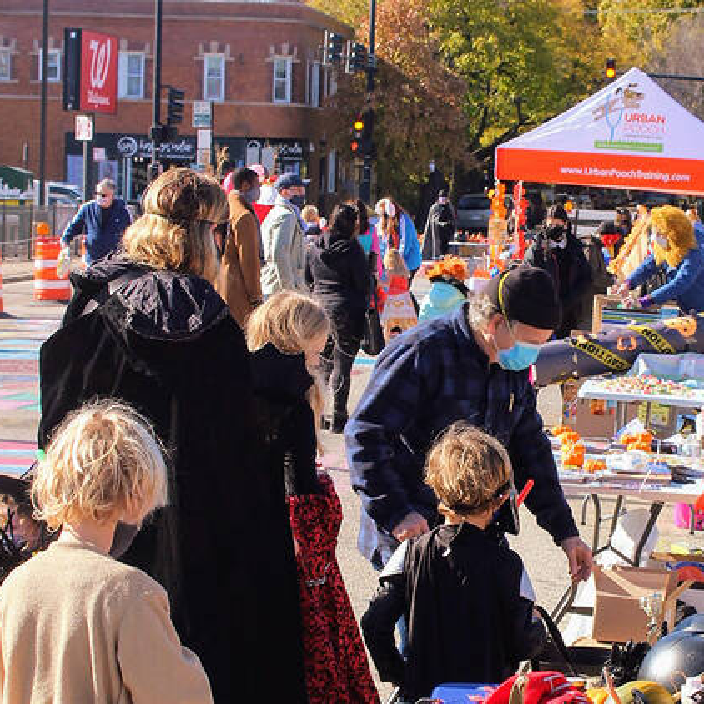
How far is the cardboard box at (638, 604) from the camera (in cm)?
557.8
